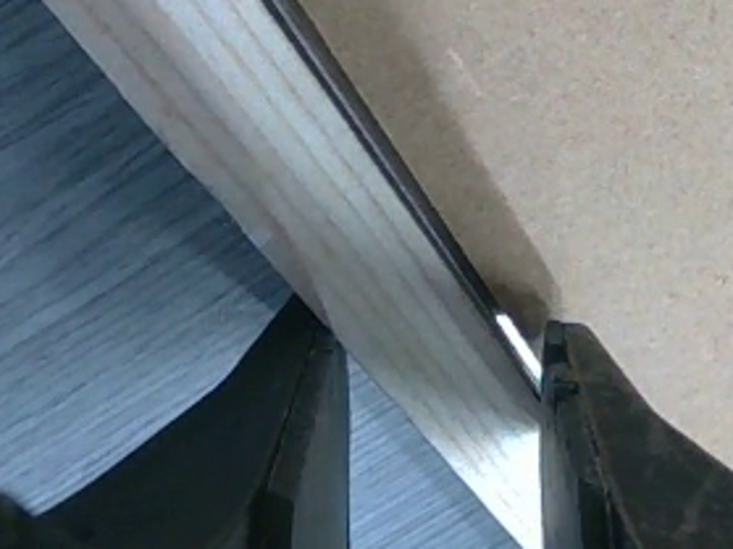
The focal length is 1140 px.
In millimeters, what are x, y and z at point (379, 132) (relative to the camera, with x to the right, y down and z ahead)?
(2, -17, 133)

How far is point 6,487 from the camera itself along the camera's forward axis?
0.158m

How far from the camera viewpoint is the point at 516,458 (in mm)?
165

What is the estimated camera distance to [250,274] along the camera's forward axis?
0.145 meters

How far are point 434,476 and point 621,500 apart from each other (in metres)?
0.104

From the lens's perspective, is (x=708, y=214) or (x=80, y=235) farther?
(x=708, y=214)

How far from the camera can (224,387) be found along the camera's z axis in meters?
0.113

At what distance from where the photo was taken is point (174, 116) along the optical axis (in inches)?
4.42

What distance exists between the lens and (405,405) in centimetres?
15.0

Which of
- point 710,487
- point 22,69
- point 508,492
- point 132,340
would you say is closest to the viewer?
point 710,487

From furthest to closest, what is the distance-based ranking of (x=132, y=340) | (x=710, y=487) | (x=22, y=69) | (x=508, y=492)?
(x=508, y=492), (x=132, y=340), (x=22, y=69), (x=710, y=487)

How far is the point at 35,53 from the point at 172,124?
0.66 inches

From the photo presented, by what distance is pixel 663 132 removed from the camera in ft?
0.474

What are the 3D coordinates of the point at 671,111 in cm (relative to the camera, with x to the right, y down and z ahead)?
(3.9, -2.1, 14.2)

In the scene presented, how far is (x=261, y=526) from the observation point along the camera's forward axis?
0.080 metres

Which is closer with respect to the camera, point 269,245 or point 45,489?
point 269,245

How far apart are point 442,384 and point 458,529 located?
58 millimetres

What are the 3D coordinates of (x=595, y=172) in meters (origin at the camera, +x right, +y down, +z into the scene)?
(0.030, -0.013, 0.146)

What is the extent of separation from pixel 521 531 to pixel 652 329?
0.038m

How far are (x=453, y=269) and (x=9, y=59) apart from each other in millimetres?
56

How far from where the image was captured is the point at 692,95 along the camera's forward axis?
0.141 meters

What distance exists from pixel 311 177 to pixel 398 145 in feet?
0.059

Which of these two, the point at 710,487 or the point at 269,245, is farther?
the point at 269,245
